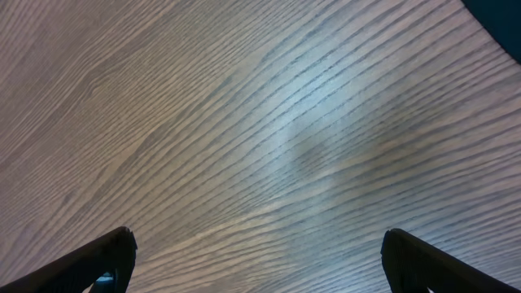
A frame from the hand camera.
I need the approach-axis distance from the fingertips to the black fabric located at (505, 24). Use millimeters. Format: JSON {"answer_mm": 127}
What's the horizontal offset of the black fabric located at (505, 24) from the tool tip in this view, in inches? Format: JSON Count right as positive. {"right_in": 7}
